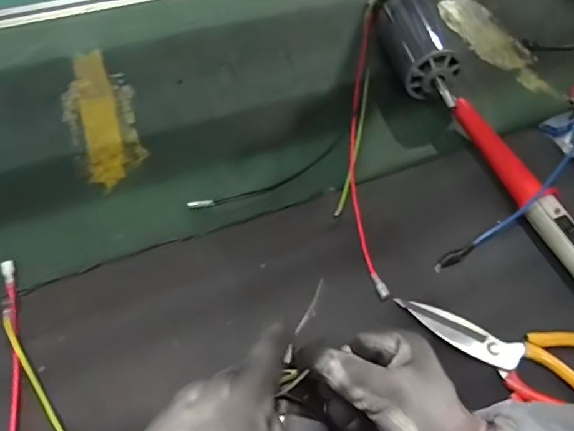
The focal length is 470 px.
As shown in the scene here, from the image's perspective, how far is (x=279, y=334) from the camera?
0.899 ft

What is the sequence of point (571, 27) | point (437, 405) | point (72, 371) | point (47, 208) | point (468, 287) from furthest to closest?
1. point (571, 27)
2. point (47, 208)
3. point (468, 287)
4. point (72, 371)
5. point (437, 405)

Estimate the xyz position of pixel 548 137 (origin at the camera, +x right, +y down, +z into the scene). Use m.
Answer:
(0.295, -0.088, 0.508)

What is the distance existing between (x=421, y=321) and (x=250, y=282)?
151 millimetres

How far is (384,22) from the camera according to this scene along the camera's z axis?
1.910 feet

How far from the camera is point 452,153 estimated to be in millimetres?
495

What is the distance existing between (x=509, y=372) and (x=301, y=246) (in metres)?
0.20

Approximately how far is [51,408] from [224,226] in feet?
0.64

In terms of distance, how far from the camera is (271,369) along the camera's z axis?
25.4cm

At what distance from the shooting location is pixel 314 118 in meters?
0.54

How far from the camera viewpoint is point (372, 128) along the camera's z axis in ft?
1.74

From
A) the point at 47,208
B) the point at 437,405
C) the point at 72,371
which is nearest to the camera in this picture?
the point at 437,405

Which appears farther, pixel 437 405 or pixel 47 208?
pixel 47 208

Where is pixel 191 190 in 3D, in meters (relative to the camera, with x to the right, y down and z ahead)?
(-0.097, -0.026, 0.487)

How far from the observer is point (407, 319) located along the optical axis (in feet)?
1.30

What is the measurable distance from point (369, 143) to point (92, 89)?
0.33 meters

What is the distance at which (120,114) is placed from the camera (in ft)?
1.78

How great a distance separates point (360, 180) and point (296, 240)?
0.339 feet

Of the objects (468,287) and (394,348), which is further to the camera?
(468,287)

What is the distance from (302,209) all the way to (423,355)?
0.648 feet

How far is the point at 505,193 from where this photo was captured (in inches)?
18.21

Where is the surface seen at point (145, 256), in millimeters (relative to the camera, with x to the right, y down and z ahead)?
(-126, 36, 428)

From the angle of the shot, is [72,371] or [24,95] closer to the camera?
[72,371]
